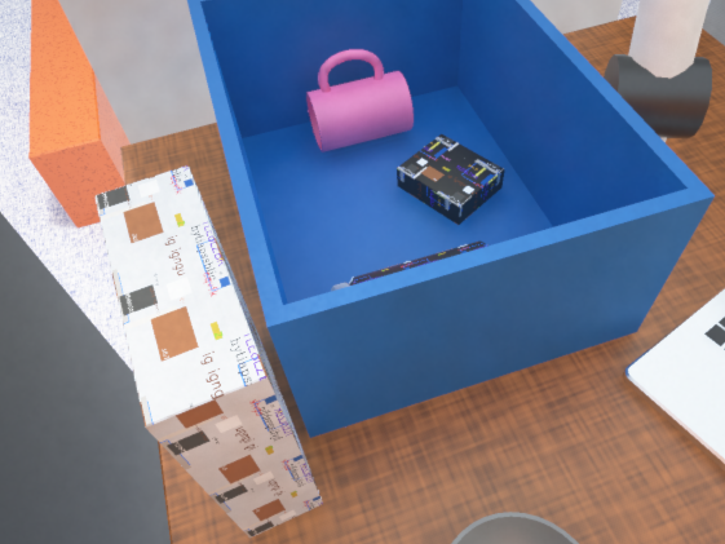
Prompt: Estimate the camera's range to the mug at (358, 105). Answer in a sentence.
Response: The distance between the camera and the mug at (358, 105) comes out to 638 mm.

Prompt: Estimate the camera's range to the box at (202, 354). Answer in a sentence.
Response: The distance between the camera and the box at (202, 354) comes out to 289 mm.

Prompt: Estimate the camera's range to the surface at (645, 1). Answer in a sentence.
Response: The distance between the camera and the surface at (645, 1) comes out to 453 mm.

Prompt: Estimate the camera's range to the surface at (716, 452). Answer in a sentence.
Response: The distance between the camera and the surface at (716, 452) comes out to 433 mm.

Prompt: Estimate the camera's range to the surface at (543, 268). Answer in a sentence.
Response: The distance between the camera and the surface at (543, 268) comes out to 384 mm.

